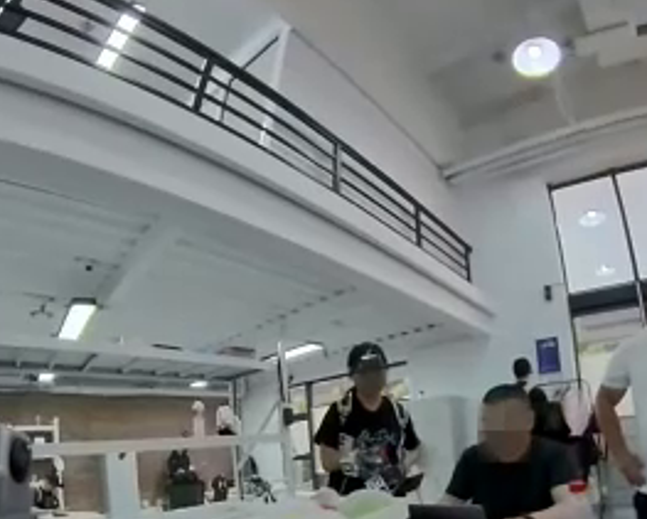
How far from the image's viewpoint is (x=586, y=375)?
11.274ft

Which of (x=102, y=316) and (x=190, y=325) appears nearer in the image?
(x=102, y=316)

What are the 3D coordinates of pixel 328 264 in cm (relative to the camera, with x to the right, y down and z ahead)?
(3.3, 3.3, 276.9)

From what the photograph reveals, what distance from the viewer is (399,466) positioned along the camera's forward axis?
1370 mm

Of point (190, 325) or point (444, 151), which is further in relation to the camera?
point (444, 151)

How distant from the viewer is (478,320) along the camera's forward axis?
4.069 metres

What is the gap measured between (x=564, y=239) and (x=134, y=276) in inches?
184.28

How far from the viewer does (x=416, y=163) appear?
4740mm

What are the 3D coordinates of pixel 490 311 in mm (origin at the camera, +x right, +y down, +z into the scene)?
(2016, 544, 4256)

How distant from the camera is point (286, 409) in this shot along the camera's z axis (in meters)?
2.068

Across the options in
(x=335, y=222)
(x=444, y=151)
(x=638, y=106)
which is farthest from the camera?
(x=444, y=151)

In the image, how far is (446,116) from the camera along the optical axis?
5252 mm

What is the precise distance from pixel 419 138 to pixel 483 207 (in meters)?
1.266

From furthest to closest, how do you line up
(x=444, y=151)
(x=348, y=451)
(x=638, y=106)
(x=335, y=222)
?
1. (x=444, y=151)
2. (x=638, y=106)
3. (x=335, y=222)
4. (x=348, y=451)

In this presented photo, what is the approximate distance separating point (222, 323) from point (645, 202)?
17.576 feet

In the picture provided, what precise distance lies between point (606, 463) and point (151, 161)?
4.555 meters

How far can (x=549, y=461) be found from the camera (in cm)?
94.1

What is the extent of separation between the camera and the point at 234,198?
2.315 m

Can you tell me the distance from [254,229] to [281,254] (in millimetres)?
339

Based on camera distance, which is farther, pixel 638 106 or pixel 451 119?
pixel 451 119

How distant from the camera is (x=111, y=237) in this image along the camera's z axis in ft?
9.272

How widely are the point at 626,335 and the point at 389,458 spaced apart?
12.222 ft

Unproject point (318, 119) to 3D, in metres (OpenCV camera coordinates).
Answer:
(-0.076, -1.275, 3.631)
